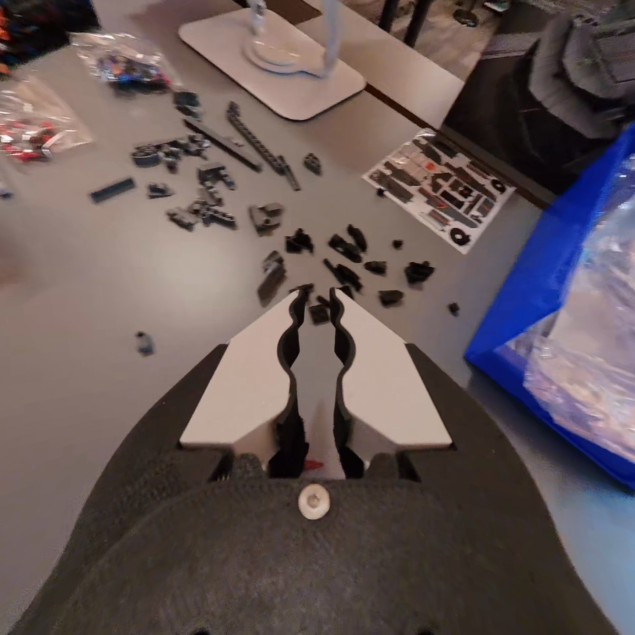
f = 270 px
Can you see whether the sticker sheet at pixel (443, 185) or the spot at (374, 90) is farther from the camera?
spot at (374, 90)
From where this photo was taken, how far away is the spot at (554, 478)? [centimetres]
21.9
So how far away from us is the spot at (438, 434) in this picture? [centimetres]
6.5
Distance of the spot at (425, 261) from the lens? [centimetres]
27.6
